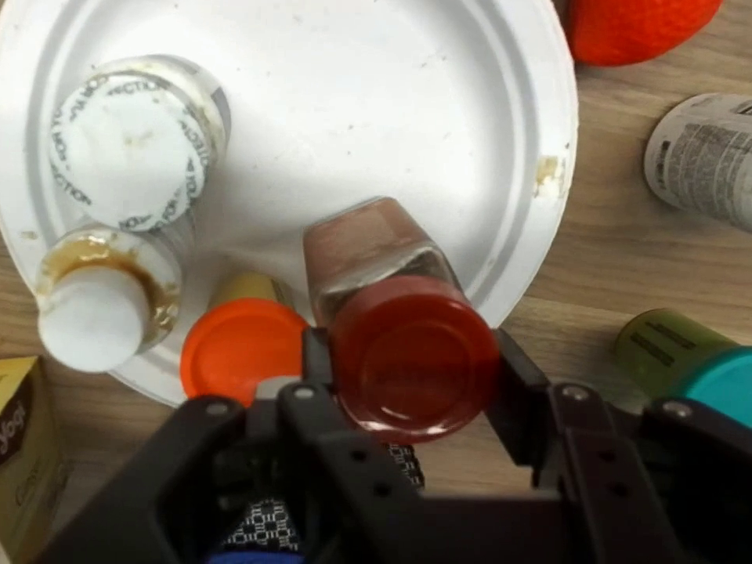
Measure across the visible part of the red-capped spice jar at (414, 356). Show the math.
Actual size ≈ 4.5 cm
Opposite edges: (398, 276), (431, 439)
Size in the image = sqrt((431 - 398)^2 + (439 - 276)^2) = 166 px
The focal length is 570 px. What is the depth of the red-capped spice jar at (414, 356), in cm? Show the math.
Depth = focal length * actual size / size in the image = 570 * 4.5 / 166 = 15.5 cm
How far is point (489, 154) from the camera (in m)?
0.23
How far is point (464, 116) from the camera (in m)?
0.23
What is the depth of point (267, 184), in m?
0.23
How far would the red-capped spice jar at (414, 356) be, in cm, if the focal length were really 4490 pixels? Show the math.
Depth = focal length * actual size / size in the image = 4490 * 4.5 / 166 = 121.7 cm
